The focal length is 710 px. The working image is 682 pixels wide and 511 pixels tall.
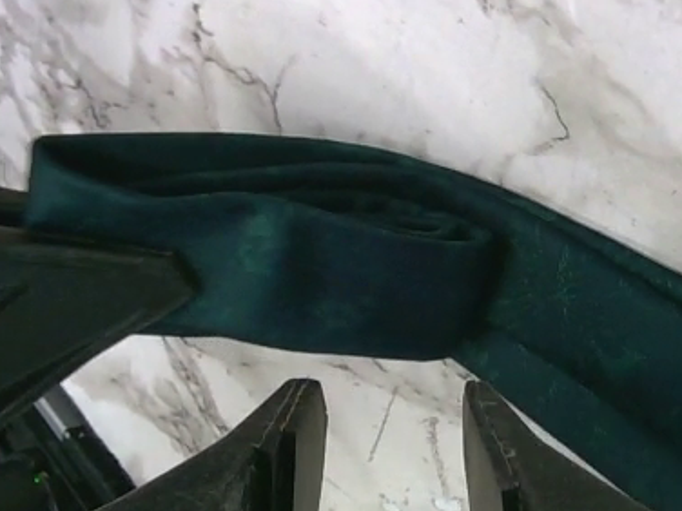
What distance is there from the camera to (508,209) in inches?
7.27

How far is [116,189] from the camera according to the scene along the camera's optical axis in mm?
162

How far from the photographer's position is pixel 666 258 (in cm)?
16.4

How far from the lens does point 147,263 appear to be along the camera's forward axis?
0.166 m

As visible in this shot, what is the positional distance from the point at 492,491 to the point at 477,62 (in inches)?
5.44

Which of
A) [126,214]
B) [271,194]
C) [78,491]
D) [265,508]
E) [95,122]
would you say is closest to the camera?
[265,508]

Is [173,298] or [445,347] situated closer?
[173,298]

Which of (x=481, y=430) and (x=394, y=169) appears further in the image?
(x=394, y=169)

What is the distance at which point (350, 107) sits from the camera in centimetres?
22.8

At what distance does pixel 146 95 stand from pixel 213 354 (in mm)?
109

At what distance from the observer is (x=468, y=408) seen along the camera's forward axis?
0.394 ft

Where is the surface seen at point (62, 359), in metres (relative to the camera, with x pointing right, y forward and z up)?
(-0.065, 0.173, -0.025)

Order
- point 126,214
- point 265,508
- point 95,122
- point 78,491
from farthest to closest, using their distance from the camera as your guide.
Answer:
point 78,491, point 95,122, point 126,214, point 265,508

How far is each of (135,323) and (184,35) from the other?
0.148 meters

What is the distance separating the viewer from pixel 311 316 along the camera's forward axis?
0.176 meters

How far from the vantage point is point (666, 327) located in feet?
0.514

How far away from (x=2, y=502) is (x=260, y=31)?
0.275 metres

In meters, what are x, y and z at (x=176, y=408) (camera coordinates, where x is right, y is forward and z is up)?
(-0.072, 0.319, -0.068)

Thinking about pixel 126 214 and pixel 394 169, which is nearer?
pixel 126 214

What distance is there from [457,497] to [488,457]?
0.131 m

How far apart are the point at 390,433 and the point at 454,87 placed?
0.112 metres

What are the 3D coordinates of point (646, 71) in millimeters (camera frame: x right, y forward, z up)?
(72, 163, 43)

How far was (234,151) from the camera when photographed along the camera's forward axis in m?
0.187
